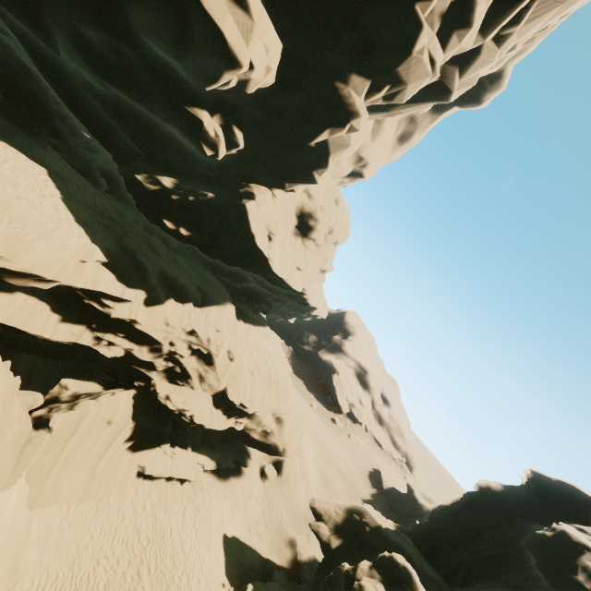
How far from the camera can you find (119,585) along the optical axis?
12.2 metres

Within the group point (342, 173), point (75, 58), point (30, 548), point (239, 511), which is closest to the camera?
point (30, 548)

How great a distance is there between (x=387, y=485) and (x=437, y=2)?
5504 cm

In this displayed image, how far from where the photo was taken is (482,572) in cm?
1678

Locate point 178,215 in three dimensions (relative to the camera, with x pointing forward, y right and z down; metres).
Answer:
(15.14, -5.99, -4.09)

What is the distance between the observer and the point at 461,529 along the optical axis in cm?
1997

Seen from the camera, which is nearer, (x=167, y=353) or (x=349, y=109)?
(x=349, y=109)

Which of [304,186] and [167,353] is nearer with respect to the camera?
[167,353]

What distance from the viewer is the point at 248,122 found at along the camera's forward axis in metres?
15.9

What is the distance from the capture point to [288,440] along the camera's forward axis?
77.5 feet

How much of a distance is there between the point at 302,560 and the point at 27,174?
95.7 feet

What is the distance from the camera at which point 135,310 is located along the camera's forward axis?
45.9 ft

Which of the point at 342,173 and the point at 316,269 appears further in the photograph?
the point at 342,173

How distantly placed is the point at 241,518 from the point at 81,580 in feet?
40.3

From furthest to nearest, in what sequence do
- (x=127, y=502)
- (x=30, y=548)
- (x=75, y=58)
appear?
(x=127, y=502) > (x=75, y=58) > (x=30, y=548)

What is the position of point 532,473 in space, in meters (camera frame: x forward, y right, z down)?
(20.45, 16.39, 12.30)

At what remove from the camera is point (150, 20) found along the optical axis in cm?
1002

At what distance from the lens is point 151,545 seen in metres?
14.3

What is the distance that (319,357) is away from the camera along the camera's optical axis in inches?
2800

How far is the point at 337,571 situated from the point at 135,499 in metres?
10.9

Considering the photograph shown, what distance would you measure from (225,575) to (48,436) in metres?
12.8

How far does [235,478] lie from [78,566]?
12.7 metres

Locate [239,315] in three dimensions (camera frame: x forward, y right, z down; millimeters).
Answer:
(35000, -6617, 2352)
